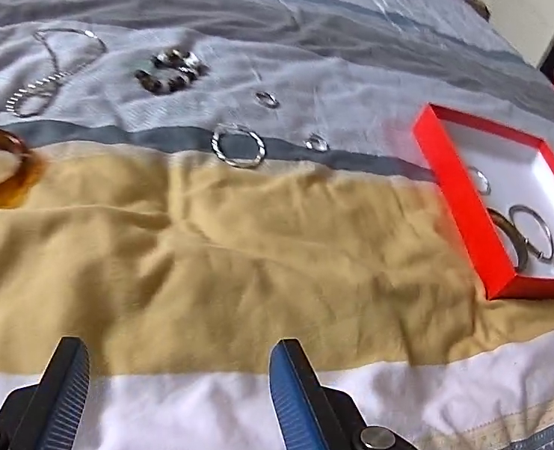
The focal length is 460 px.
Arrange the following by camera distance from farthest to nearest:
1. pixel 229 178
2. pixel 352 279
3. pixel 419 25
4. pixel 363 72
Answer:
1. pixel 419 25
2. pixel 363 72
3. pixel 229 178
4. pixel 352 279

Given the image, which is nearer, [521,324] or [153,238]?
[153,238]

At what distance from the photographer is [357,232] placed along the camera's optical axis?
33.7 cm

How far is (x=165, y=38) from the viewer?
44.1cm

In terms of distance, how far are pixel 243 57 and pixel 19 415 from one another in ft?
1.459

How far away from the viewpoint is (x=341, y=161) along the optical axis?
39.2 centimetres

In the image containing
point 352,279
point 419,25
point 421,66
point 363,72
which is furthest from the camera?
point 419,25

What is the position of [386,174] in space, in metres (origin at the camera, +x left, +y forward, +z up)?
(-0.099, 0.404, 0.044)

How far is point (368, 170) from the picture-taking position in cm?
39.7

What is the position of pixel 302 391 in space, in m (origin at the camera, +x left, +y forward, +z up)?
(-0.006, 0.092, -0.034)

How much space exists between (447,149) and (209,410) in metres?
0.324

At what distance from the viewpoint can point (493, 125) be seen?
48.8 cm

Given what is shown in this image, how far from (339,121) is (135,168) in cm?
21.6

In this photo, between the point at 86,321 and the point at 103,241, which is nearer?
the point at 86,321

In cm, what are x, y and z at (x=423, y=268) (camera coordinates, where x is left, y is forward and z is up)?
(-11.1, 33.3, -3.2)

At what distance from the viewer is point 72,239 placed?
0.764ft

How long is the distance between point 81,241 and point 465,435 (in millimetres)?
259

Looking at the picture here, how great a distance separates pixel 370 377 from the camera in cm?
25.1

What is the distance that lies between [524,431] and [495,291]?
11.7 centimetres

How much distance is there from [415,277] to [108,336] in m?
0.211

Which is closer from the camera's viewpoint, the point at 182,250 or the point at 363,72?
the point at 182,250

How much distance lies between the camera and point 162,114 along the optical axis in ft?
1.152

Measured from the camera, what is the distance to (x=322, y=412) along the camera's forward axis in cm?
8.6
